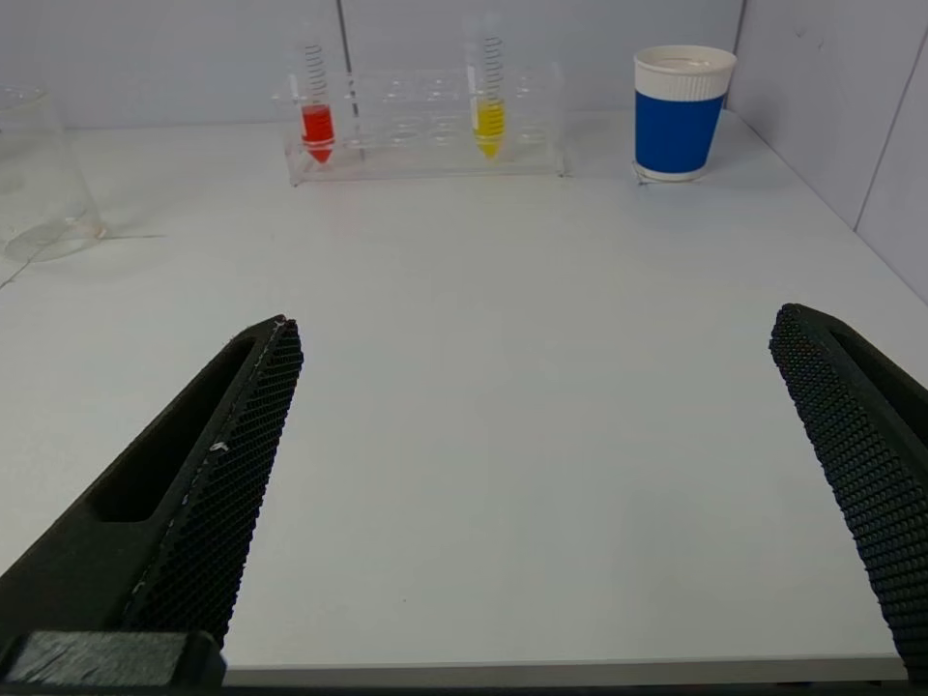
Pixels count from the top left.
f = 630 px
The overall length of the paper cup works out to 109 mm.
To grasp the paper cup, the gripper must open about 63 mm.
